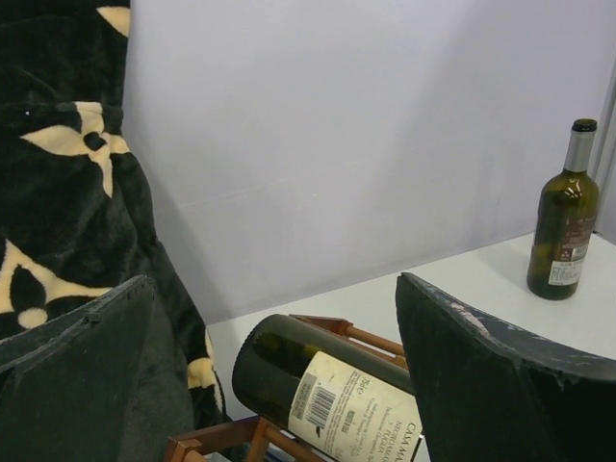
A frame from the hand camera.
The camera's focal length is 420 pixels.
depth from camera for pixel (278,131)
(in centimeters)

65.0cm.

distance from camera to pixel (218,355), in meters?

0.692m.

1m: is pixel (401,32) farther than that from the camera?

Nope.

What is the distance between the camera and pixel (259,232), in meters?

0.721m.

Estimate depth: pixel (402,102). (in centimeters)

69.1cm.

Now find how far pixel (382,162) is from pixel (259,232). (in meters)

0.245m.

